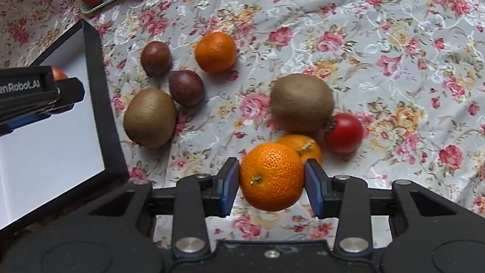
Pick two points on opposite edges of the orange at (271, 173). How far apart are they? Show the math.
Real span ≈ 3.3 cm
Edges: (271, 142), (271, 212)
Span in the image = 212 − 142 = 70 px
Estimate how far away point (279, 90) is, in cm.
22.4
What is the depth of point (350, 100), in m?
0.250
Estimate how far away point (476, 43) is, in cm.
24.3
